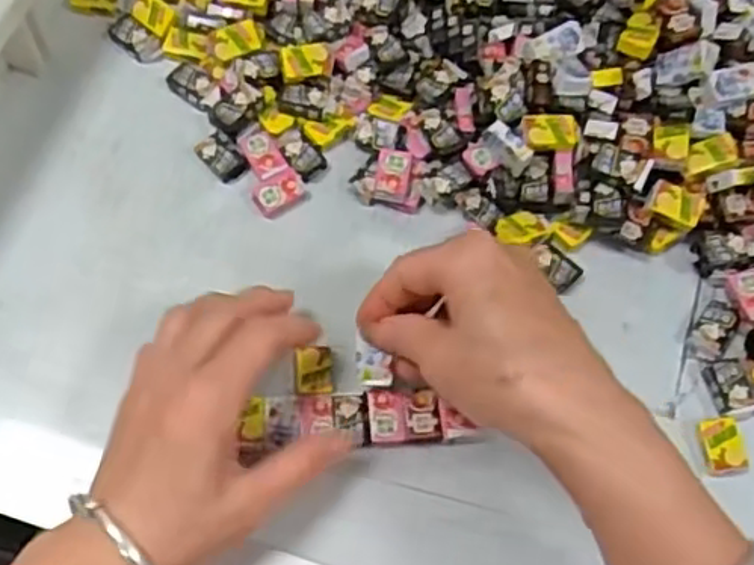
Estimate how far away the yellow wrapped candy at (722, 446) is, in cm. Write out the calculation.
Edge pixels: (715, 418), (730, 474)
Physical span ≈ 2.8 cm
Apparent span = √((730 - 715)² + (474 - 418)²) = 58 px
Focal length ≈ 850 px
Depth = focal length × physical span / apparent span = 850 × 2.8 / 58 = 41.0 cm
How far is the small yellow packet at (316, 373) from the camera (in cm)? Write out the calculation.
Edge pixels: (314, 344), (314, 395)
Physical span ≈ 2.5 cm
Apparent span = 395 - 344 = 51 px
Depth = focal length × physical span / apparent span = 850 × 2.5 / 51 = 41.7 cm
